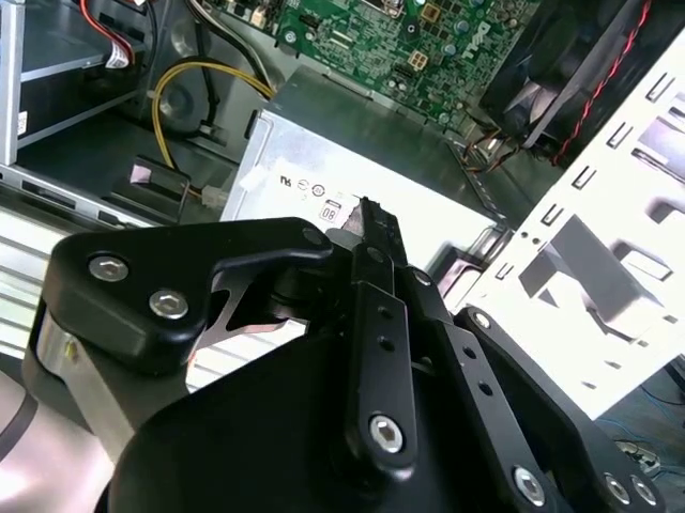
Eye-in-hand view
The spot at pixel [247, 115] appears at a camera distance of thirty-five centimetres.
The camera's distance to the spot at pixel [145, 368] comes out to seven centimetres.
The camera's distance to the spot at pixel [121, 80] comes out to thirty centimetres.
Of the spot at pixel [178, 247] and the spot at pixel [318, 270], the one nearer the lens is the spot at pixel [178, 247].
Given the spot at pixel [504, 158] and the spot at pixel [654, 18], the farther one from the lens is the spot at pixel [504, 158].
